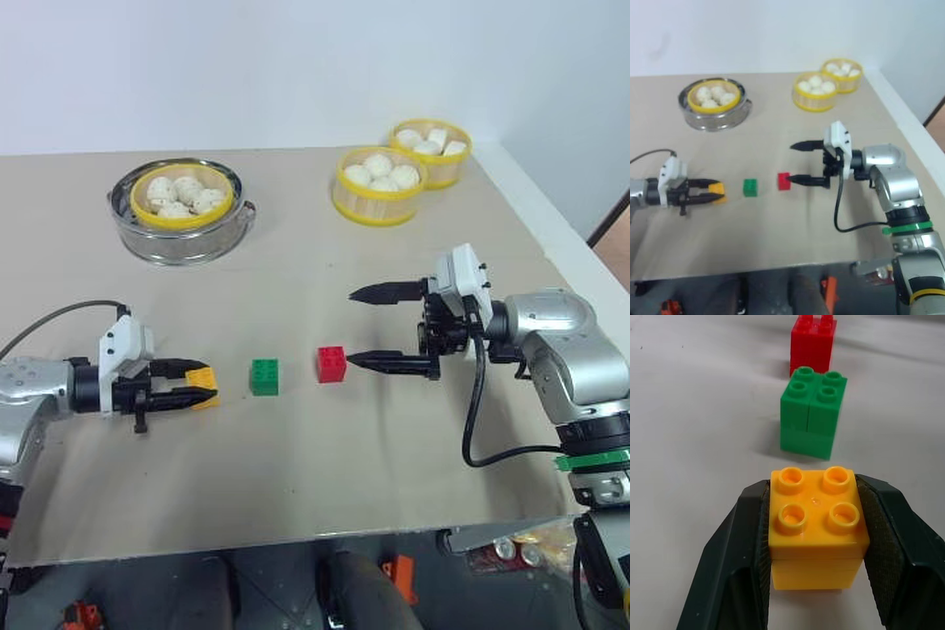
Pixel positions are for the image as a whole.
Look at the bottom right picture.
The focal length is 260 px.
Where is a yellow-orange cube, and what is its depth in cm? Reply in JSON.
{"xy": [817, 524], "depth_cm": 8.2}
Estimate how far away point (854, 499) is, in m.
0.090
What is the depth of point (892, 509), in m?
0.071
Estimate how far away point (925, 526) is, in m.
0.066
